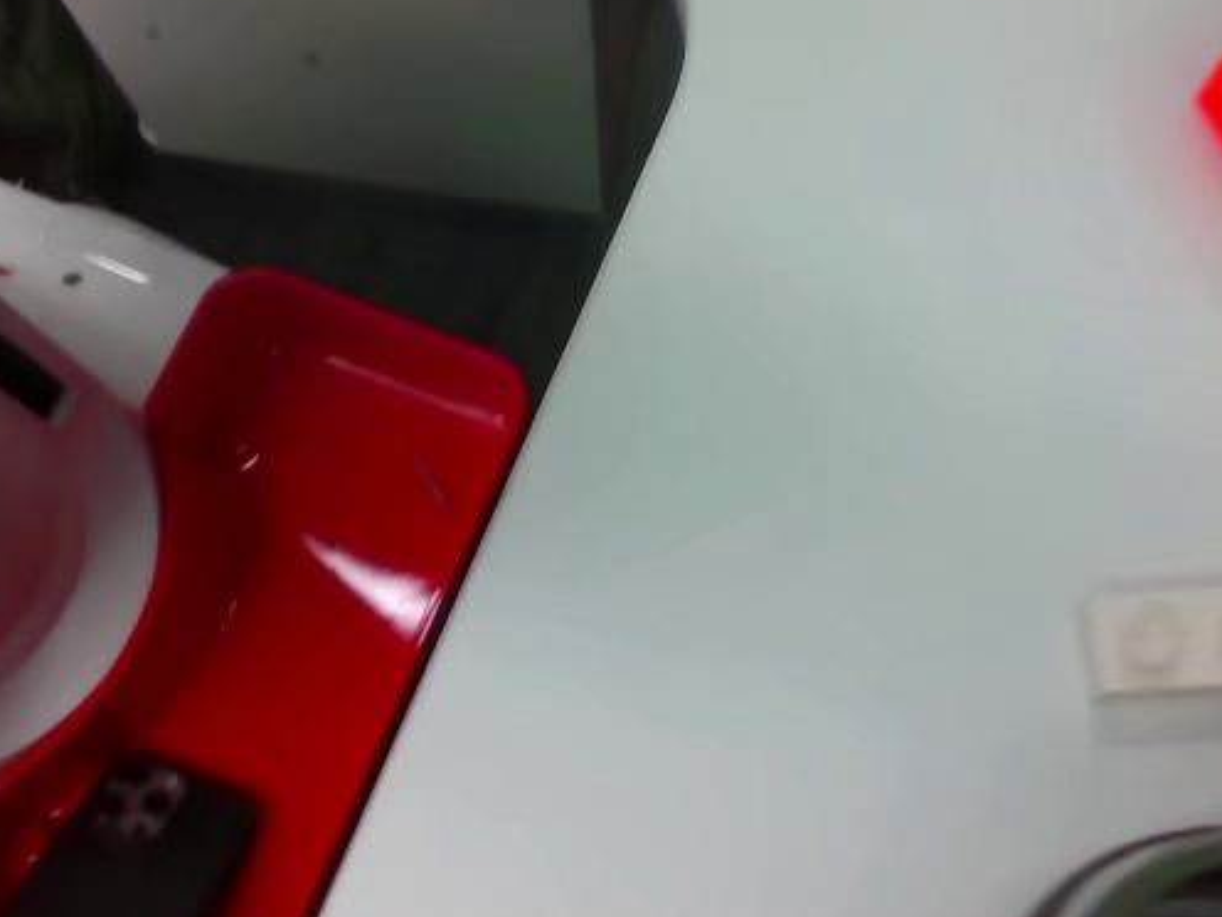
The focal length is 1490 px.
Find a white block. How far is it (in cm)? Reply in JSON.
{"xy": [1218, 629], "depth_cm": 25.6}
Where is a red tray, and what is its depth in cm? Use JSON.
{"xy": [336, 442], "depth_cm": 79.9}
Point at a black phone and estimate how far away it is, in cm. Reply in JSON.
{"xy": [117, 898], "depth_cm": 68.6}
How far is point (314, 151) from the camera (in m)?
1.03
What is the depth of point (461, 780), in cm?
25.2
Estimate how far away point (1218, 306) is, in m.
0.28
